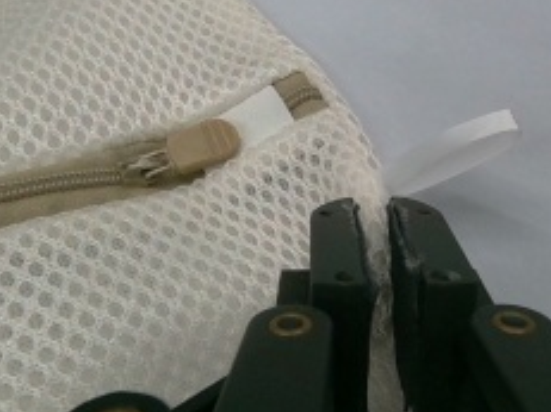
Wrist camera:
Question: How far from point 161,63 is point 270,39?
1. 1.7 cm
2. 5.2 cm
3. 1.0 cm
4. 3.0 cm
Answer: 4

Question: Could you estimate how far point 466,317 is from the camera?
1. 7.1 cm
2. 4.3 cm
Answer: 1

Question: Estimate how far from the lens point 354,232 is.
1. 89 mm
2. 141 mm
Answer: 1

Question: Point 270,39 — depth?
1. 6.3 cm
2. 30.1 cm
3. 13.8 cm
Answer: 3

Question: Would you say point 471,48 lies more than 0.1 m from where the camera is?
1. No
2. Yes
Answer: 2

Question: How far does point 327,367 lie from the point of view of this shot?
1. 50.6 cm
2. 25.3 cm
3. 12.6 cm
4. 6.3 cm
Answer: 4

